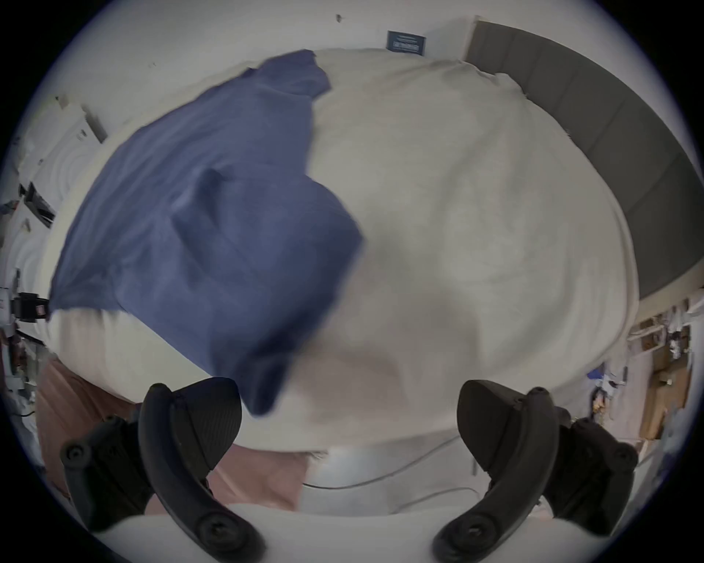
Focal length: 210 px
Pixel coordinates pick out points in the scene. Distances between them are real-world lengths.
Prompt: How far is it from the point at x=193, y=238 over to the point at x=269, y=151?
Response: I get 4.4 inches.

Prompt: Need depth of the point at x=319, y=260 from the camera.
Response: About 5.3 inches.

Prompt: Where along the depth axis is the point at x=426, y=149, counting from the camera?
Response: That's 7.0 inches.

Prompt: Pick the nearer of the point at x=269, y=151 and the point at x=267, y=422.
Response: The point at x=267, y=422, by the look of it.

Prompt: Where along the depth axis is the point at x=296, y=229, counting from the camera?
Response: Around 5.5 inches.

